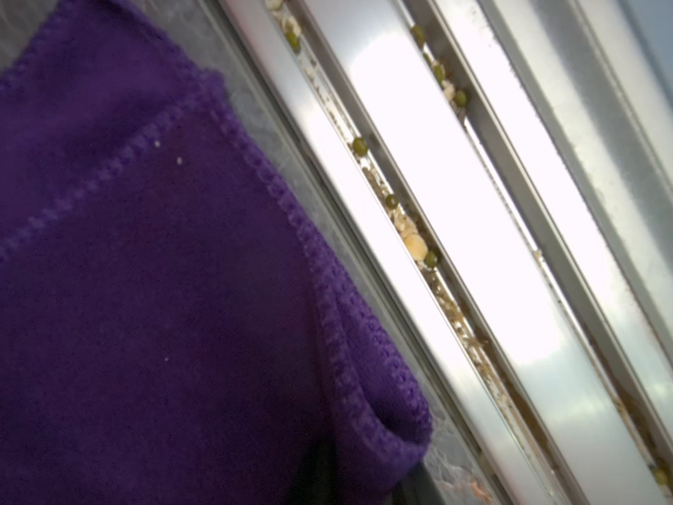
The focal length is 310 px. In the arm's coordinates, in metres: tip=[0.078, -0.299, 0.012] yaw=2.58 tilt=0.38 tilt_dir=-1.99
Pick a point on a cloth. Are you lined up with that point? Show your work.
Cloth: pixel (109, 183)
Spot straight below the gripper: (363, 442)
Offset right in the image ≈ -0.070 m
Offset up in the image ≈ 0.075 m
Image right, in the arm's axes = (cos(yaw), sin(yaw)) = (cos(2.58), sin(2.58)) = (-0.846, 0.533)
Image up, in the arm's axes = (-sin(yaw), cos(yaw)) = (-0.533, -0.846)
Move = offset right · image right + offset up · image up = -0.070 · (-0.846, 0.533) + 0.075 · (-0.533, -0.846) = (0.019, -0.101) m
New position = tip + move = (0.078, -0.299) + (0.019, -0.101) = (0.097, -0.400) m
Distance to move = √(0.019² + (-0.101)²) = 0.103 m
Lined up (within 0.02 m)? 0.103 ≥ 0.02, so no
